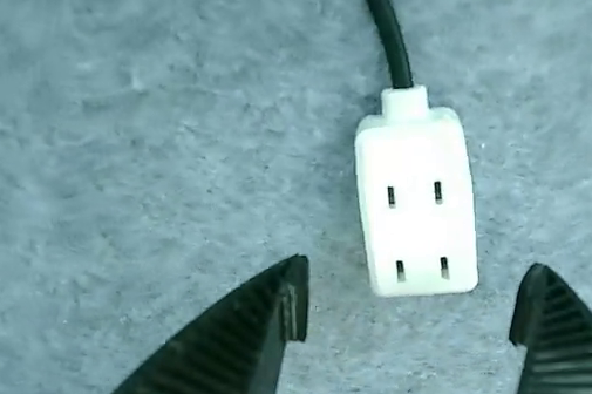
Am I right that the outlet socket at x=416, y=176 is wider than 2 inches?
no

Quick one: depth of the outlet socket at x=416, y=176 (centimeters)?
13.8

